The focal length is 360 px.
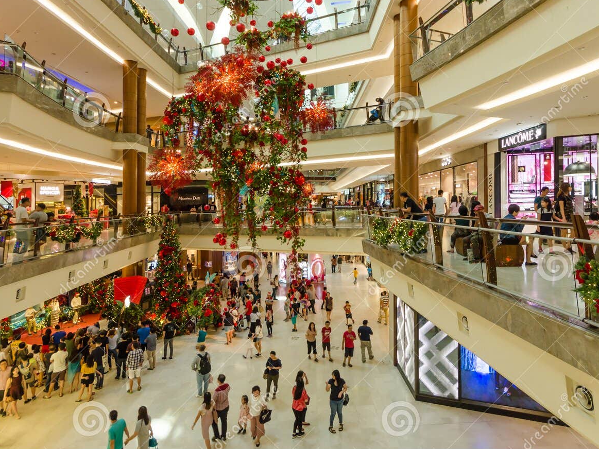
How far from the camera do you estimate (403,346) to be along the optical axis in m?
10.3

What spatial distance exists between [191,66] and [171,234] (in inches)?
335

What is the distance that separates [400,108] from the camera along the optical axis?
32.6 ft

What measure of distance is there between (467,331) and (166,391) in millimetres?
7745

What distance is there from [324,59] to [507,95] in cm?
849

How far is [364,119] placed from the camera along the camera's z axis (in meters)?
23.1

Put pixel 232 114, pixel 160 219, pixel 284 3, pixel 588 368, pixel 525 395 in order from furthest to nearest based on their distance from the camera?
1. pixel 284 3
2. pixel 160 219
3. pixel 525 395
4. pixel 232 114
5. pixel 588 368

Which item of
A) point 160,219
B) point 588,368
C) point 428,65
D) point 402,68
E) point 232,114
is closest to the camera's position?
point 588,368

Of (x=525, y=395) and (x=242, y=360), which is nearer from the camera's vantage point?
(x=525, y=395)

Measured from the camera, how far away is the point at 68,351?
1012 centimetres

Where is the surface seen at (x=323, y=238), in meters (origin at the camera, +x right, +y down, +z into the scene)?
(0.96, 0.50, 13.59)

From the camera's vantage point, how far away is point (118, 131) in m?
14.0

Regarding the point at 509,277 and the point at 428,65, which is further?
the point at 428,65

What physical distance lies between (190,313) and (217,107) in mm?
10249

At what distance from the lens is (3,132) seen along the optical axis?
26.6 feet

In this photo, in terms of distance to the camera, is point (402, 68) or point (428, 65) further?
point (402, 68)

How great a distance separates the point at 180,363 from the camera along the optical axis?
1118cm

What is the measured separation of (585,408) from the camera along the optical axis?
299 centimetres

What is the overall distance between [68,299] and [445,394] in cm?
1488

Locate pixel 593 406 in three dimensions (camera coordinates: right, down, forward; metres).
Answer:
(2.45, 1.51, 2.94)

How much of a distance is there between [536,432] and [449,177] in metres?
10.2

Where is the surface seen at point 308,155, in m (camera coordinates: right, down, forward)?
(0.42, -2.87, 14.61)

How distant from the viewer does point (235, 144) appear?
3963mm
